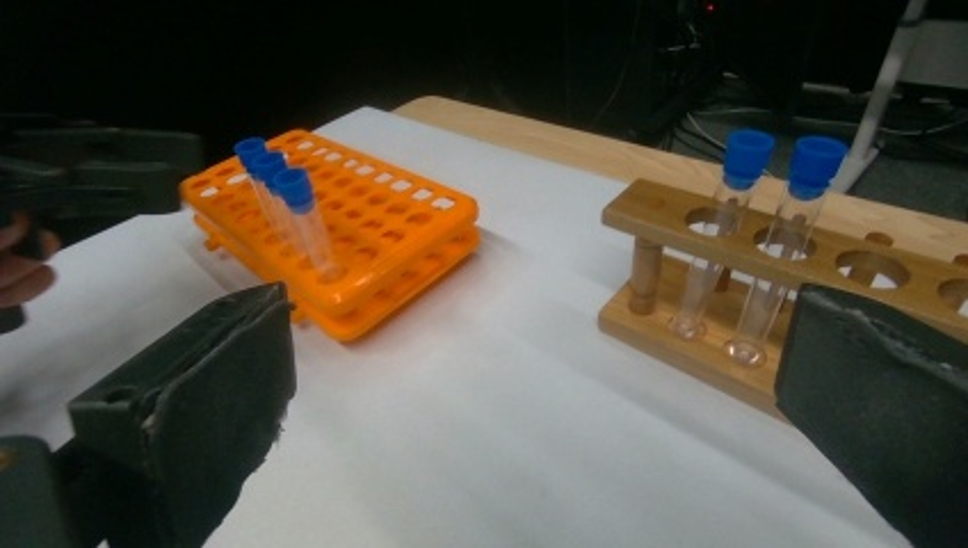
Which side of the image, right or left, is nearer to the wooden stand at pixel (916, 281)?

right

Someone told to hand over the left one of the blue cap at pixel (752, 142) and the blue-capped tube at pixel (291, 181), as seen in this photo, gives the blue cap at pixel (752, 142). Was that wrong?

yes

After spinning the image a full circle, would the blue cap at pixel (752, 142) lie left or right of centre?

right

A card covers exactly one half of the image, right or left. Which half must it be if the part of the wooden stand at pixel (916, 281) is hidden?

right

